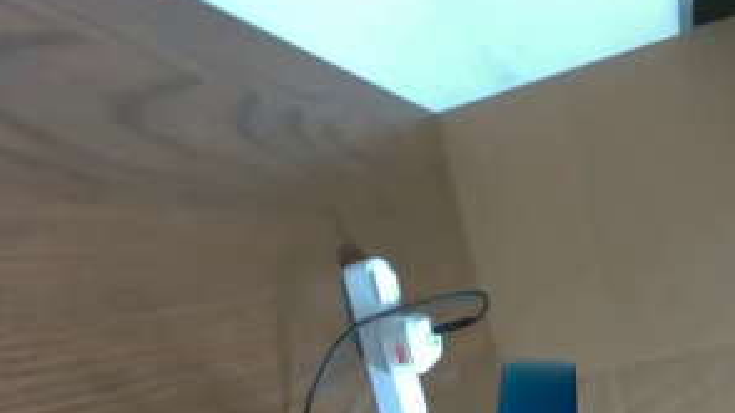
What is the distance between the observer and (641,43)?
40.01 inches

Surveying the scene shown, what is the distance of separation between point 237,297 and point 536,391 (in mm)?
495

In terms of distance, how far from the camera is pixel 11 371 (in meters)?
0.386

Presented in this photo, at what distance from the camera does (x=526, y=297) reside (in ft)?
3.557

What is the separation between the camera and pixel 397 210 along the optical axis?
912mm

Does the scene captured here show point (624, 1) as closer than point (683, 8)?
Yes

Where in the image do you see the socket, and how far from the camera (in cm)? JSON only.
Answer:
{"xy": [397, 384], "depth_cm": 70.9}

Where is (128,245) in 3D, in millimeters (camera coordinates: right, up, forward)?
(-130, -23, 484)

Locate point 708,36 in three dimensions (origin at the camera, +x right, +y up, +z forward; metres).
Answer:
(0.438, 0.222, 0.995)

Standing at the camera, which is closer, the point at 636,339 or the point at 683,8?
the point at 683,8

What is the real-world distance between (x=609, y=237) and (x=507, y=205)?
0.148m

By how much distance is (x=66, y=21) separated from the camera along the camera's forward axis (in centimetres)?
49.6

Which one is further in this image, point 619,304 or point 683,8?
point 619,304

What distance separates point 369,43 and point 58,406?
1.623 ft

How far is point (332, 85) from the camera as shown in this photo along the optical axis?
2.770 feet

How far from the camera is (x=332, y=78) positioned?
851 millimetres

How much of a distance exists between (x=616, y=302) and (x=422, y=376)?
33.7 centimetres

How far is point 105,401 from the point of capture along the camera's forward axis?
43.1 cm
